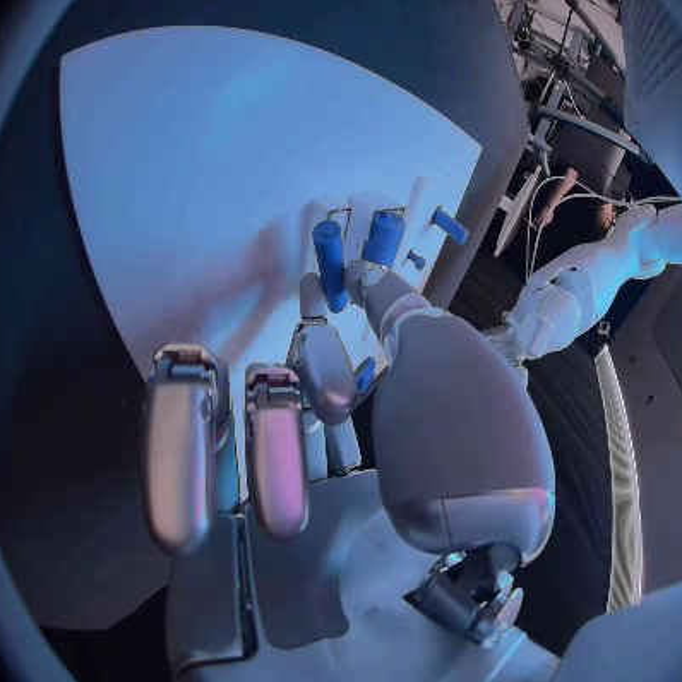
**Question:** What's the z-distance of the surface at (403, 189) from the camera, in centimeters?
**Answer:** The camera is 18 centimeters from the surface at (403, 189).

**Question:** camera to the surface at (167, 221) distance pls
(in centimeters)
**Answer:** It's about 7 centimeters away.

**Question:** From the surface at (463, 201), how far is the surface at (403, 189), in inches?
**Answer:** ~8 inches

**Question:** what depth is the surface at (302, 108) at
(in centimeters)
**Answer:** That's 9 centimeters.

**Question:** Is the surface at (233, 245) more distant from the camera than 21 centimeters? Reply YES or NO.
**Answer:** NO

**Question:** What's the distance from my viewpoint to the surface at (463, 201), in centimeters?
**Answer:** The depth is 30 centimeters.

